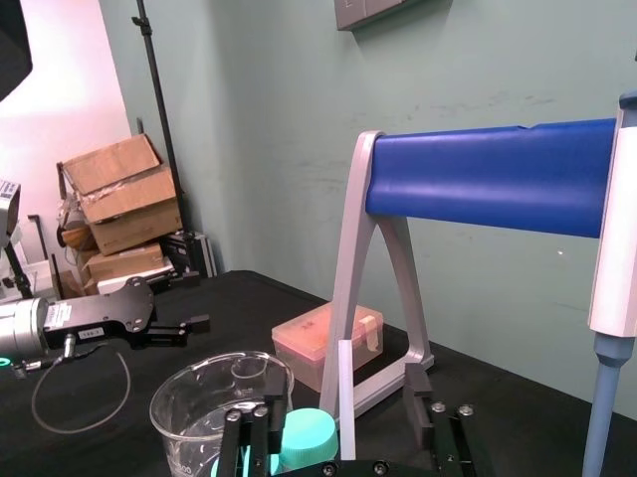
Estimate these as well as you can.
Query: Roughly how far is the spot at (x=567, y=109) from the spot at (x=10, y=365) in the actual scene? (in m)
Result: 0.738 m
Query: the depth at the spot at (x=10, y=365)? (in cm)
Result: 35.8 cm
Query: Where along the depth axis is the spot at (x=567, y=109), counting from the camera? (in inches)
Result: 22.0 in
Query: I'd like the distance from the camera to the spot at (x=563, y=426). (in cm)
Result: 35.0 cm
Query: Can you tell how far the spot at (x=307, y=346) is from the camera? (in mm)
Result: 433 mm
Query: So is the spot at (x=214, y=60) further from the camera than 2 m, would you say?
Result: no
